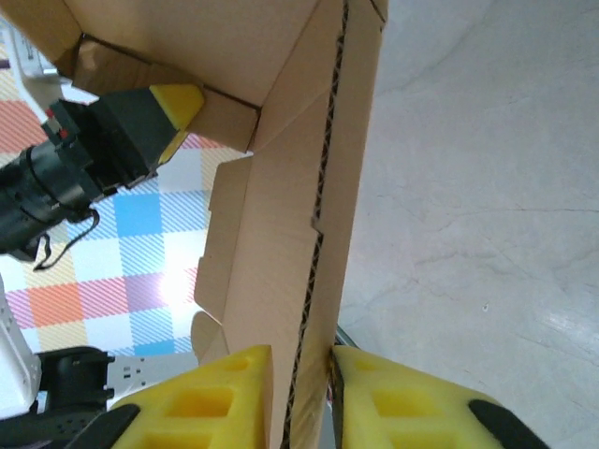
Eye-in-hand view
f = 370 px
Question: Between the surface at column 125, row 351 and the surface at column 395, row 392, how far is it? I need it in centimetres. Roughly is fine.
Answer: 85

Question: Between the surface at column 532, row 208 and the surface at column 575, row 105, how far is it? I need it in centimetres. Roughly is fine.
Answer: 7

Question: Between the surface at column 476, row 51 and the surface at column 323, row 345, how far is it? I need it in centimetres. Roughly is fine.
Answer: 30

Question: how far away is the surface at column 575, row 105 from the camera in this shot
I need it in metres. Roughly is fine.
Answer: 0.23

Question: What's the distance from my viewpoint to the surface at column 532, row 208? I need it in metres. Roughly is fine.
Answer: 0.26

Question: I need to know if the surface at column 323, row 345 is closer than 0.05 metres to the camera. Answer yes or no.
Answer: No

